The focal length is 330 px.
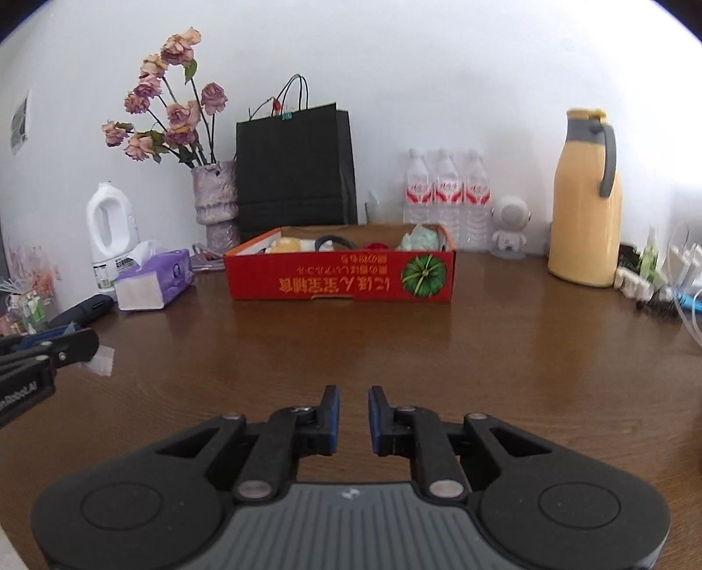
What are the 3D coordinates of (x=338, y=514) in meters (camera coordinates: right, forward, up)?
(-0.002, 0.050, -0.035)

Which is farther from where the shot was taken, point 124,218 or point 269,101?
point 269,101

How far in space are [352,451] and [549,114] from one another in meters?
0.770

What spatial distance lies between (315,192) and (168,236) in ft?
1.889

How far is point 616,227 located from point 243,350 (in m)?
0.605

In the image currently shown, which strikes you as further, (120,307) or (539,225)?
(539,225)

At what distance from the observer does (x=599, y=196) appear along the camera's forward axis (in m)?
0.392

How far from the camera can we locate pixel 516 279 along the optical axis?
500 mm

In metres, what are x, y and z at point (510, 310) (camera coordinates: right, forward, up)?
(0.205, 0.389, 0.007)

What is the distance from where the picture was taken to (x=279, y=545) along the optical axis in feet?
0.135

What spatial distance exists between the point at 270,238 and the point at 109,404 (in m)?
0.431

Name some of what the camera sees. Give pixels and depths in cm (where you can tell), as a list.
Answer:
- wrapper (102, 360)
- shallow red cardboard box (338, 281): 43.2 cm

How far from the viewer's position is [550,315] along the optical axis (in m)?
0.368

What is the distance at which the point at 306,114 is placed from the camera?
573mm

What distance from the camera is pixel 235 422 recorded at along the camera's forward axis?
84mm

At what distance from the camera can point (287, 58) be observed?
1.997 feet

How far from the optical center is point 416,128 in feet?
2.056
